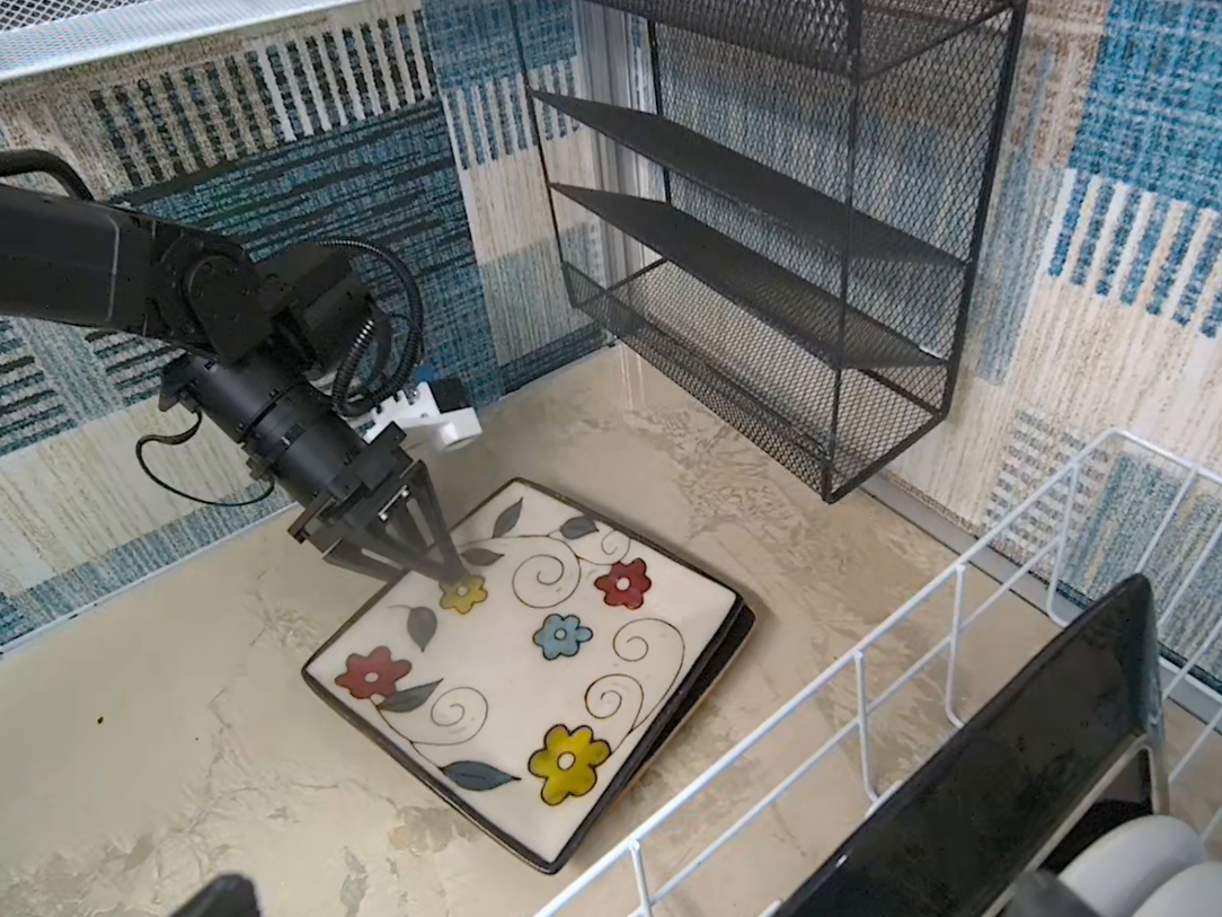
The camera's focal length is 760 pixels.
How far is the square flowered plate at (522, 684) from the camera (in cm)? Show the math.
Real span ~ 22.3 cm
Edge pixels: (422, 779), (628, 527)
Apparent span = sqrt((628 - 422)**2 + (779 - 527)**2) = 325 px
Depth = focal length * real span / apparent span = 760 * 22.3 / 325 = 52.1 cm
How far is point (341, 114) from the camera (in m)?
0.615
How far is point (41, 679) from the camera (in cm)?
56.4
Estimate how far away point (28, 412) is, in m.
0.583
